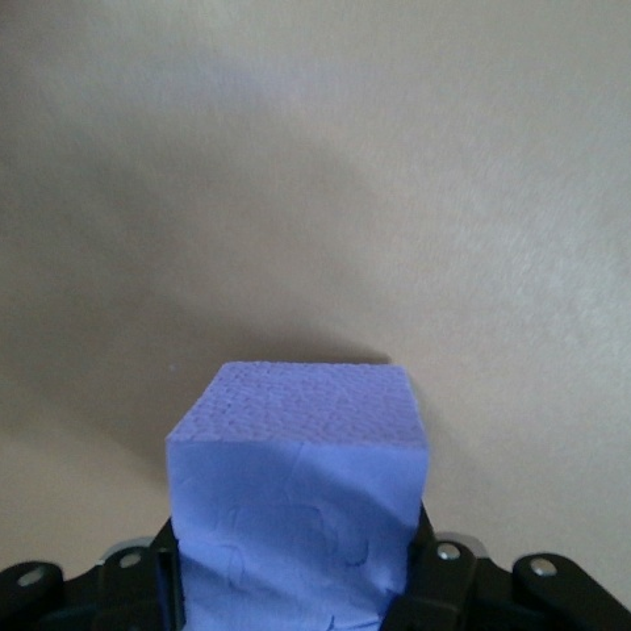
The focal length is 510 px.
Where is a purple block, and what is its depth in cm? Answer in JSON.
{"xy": [297, 460], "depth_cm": 11.4}
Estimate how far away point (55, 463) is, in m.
0.18
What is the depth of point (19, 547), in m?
0.19
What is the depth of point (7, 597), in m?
0.10
